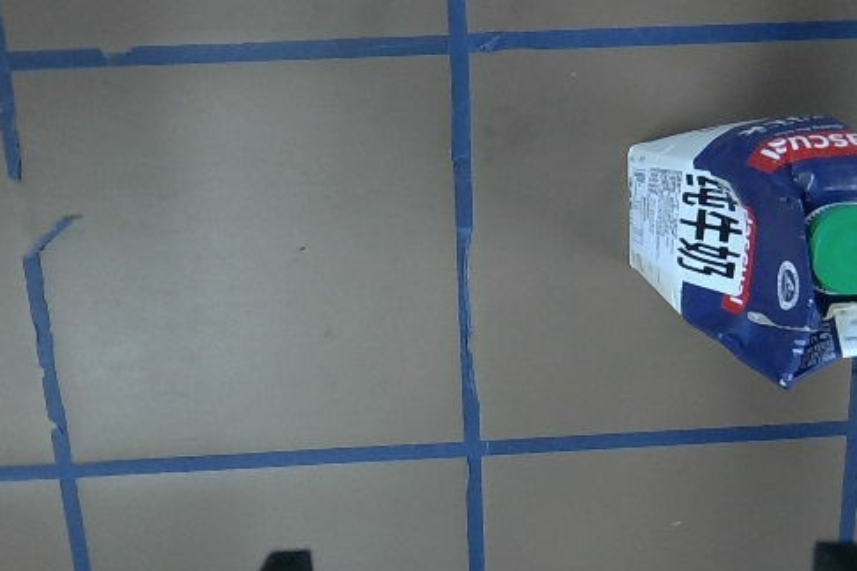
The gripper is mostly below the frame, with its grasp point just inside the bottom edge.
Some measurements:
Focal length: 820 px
Q: Move the jaws to point at the carton at pixel x=745, y=240: how far each way in m? Number only. Count right and up as positive.
A: [0.087, 0.050]
Q: How much approach distance remains between the fingertips and the carton at pixel x=745, y=240 in m? Number only.
A: 0.176
